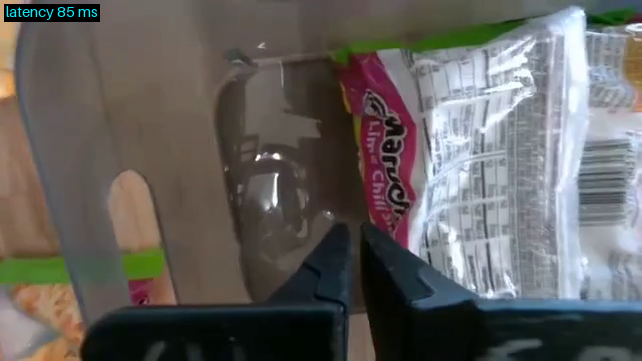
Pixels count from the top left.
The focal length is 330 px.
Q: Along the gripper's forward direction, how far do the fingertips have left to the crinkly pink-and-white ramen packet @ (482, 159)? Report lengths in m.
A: 0.018 meters
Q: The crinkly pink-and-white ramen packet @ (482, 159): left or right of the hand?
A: Right
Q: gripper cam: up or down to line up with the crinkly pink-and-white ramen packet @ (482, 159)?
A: Up
